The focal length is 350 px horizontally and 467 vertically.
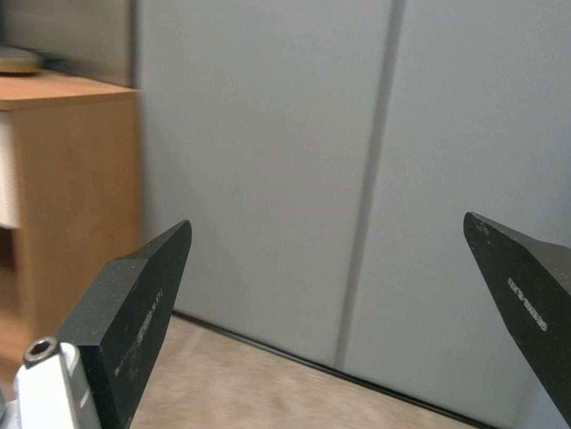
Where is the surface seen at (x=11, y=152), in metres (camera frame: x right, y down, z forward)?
(-0.433, -0.073, 0.561)

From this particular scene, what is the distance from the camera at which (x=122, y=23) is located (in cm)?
70.9

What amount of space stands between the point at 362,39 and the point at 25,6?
0.705 m

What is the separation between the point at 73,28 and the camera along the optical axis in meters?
0.740

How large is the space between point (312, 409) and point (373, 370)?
0.619 feet

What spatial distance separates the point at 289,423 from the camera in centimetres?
71.0

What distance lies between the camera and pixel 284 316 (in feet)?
2.908

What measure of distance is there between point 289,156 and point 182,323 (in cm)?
46.2

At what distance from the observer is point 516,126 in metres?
0.592

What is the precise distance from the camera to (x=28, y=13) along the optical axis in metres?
0.754

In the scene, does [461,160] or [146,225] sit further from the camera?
[146,225]

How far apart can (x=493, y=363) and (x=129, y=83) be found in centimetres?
93.0

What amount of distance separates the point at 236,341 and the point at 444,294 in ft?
1.692

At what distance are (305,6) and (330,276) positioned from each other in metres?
0.437

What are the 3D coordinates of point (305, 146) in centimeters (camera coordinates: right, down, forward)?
(4.1, -10.4, 70.3)

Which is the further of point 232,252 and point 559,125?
point 232,252

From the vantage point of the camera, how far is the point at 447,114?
61.3 cm

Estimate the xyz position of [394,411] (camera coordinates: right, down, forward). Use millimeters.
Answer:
(253, 342, 780)

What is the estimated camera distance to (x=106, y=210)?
2.497 feet

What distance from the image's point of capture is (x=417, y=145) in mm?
647

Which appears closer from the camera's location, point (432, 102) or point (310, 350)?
point (432, 102)
